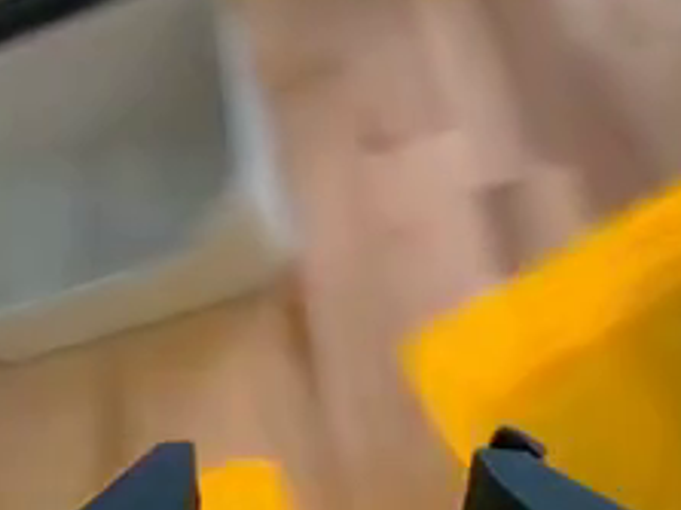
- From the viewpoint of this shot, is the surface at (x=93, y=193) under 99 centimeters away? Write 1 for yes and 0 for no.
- 1
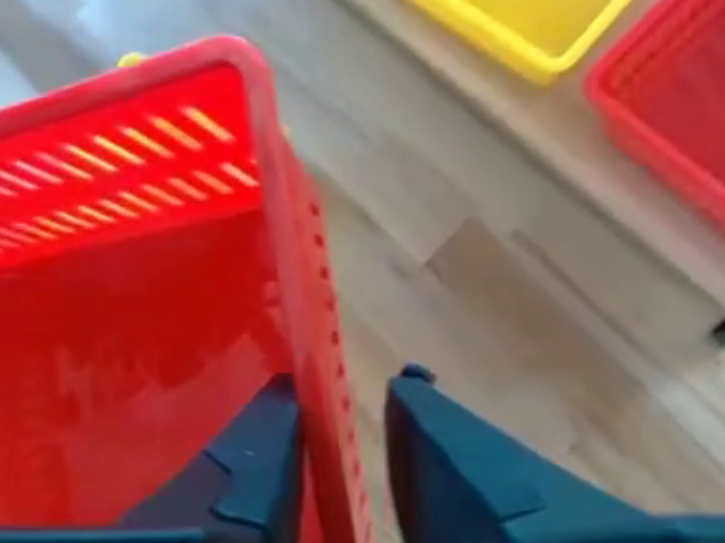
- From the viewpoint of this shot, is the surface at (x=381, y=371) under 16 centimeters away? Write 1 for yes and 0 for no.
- 0
